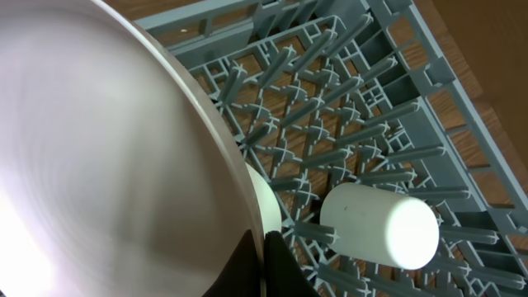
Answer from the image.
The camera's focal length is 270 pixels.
Measured across, the cup comes to 63 millimeters.
From where the picture was taken, the cup is about 212 millimeters away.
